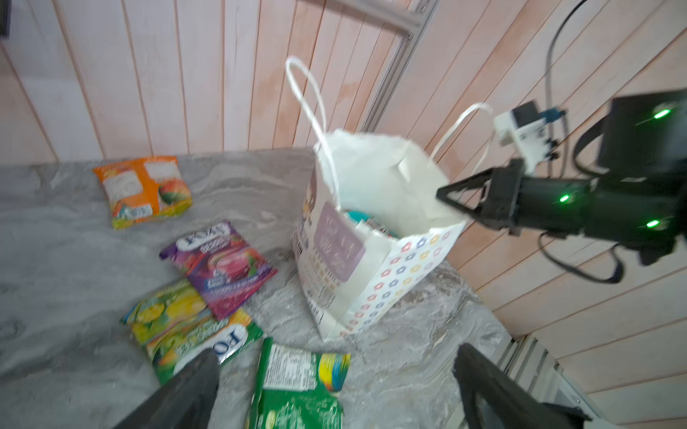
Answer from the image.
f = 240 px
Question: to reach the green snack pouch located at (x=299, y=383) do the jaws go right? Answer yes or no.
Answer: No.

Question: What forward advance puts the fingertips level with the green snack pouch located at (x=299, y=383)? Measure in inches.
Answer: 5.5 in.

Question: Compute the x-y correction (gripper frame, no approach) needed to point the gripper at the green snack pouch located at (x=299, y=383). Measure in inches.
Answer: Left by 2.1 in / down by 9.9 in.

